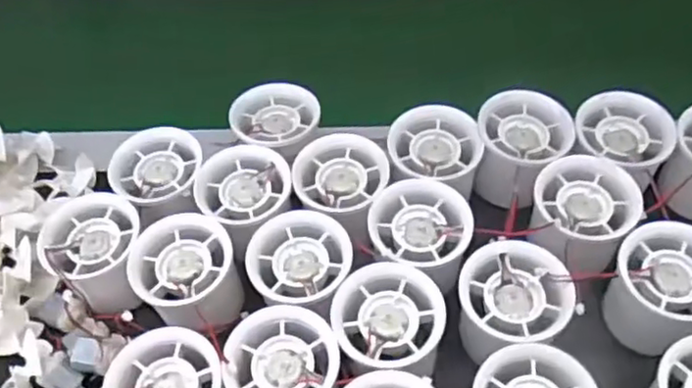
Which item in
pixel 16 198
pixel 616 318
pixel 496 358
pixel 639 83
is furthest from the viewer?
pixel 639 83

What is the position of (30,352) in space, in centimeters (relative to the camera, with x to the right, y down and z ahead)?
(-17.1, 8.6, 36.1)

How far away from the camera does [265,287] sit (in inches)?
13.85

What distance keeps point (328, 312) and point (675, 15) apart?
1.974 feet

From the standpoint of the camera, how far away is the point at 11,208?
420 mm

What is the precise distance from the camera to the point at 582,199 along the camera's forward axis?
0.373 metres

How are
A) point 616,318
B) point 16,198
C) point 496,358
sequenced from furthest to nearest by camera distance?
point 16,198, point 616,318, point 496,358

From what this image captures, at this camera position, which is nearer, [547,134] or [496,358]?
[496,358]

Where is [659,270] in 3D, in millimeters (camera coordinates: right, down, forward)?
(163, 40, 347)

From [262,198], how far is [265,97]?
0.241 feet

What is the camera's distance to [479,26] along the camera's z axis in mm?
836

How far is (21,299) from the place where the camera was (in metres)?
0.389

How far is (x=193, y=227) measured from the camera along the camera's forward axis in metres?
0.379

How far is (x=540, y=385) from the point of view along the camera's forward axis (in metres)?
0.314

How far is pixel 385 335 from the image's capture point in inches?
13.25

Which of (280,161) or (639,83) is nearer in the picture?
(280,161)

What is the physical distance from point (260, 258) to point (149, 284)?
6.2 centimetres

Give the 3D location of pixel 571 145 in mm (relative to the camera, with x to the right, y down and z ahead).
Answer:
(132, -28, 390)

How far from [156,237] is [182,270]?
1.07 inches

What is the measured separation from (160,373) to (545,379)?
189mm

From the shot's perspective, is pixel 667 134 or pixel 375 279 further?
pixel 667 134

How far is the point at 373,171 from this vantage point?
395 mm

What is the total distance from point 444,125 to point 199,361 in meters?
0.200
